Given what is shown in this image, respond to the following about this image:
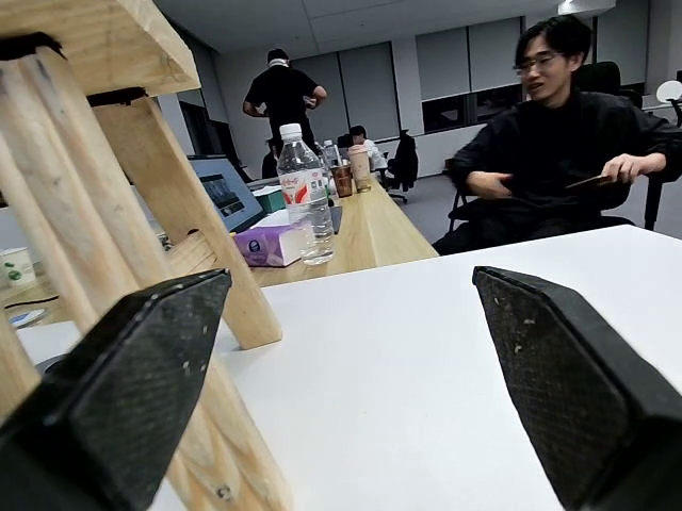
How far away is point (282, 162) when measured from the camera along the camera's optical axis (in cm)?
51.1

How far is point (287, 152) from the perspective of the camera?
0.508 m

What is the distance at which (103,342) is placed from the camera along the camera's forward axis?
0.058m

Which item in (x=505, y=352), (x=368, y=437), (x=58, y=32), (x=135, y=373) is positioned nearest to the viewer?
(x=135, y=373)

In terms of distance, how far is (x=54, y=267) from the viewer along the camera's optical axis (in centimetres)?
11.9

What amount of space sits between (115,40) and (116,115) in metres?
0.077

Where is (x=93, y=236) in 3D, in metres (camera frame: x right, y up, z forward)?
(-0.098, 0.012, 0.125)

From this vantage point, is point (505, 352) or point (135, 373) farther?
point (505, 352)

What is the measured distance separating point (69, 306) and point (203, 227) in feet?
0.439

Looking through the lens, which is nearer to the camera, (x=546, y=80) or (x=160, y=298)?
(x=160, y=298)

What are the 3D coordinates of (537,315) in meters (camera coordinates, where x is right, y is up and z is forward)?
(0.041, -0.011, 0.070)

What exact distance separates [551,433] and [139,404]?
82 mm

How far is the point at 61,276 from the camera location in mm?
120

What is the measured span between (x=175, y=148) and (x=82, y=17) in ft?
0.348

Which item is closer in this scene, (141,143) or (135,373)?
(135,373)

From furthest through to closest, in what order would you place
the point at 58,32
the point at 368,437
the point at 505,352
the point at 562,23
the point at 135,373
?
the point at 562,23
the point at 368,437
the point at 58,32
the point at 505,352
the point at 135,373

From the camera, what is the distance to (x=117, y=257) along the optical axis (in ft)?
0.432

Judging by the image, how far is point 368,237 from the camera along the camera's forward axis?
688 millimetres

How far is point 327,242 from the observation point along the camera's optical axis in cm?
55.4

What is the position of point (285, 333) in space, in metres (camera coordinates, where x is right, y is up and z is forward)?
(-0.062, -0.067, 0.324)

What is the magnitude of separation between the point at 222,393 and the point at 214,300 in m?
0.072

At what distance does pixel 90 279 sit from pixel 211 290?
2.79 inches

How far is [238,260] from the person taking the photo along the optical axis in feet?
0.887
